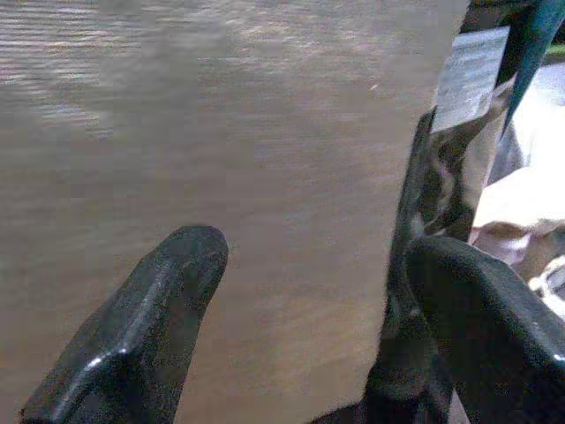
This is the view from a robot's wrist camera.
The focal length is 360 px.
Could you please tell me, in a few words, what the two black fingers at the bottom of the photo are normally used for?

Gripping and holding objects

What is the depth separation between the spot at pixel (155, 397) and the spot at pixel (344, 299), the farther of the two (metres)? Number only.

0.174

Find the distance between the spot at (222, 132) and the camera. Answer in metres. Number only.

0.145

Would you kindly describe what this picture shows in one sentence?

Two black gripper fingers are held in front of a blurry, plain brownish-grey surface, with a jumble of dark, pale and white items along the right side.

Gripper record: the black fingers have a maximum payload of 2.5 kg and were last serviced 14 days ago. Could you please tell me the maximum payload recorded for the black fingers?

The recorded maximum payload is 2.5 kg.

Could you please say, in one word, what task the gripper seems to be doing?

Reaching

